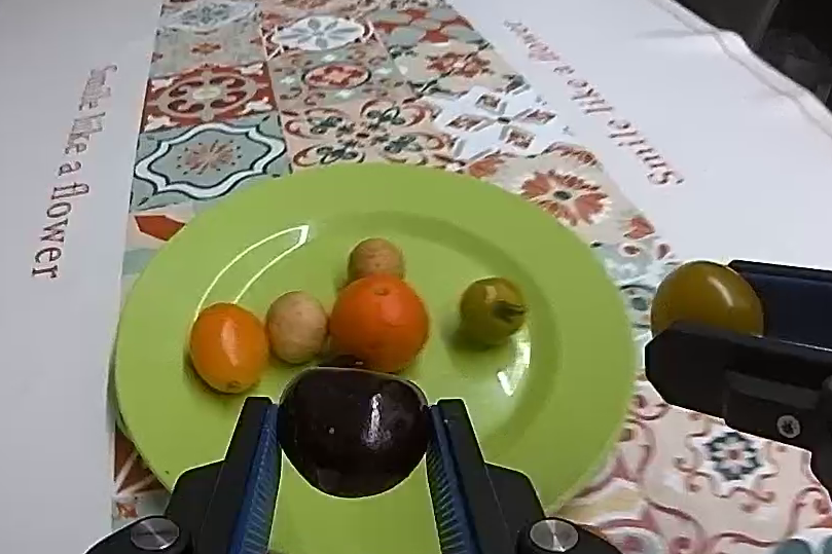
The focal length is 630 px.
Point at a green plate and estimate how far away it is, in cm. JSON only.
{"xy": [576, 278], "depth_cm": 27.7}
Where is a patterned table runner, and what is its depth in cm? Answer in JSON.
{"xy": [319, 51], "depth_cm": 50.7}
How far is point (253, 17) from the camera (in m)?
0.575
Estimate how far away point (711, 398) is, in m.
0.109
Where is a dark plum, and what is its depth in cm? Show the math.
Location: (353, 432)
Opposite edges: (343, 499), (362, 371)
Size in pixels = √((362 − 343)² + (499 − 371)²) = 129 px
Actual size ≈ 2.5 cm
Distance from the camera = focal length × actual size / size in pixels = 630 × 2.5 / 129 = 12.2 cm
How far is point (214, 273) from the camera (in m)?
0.288
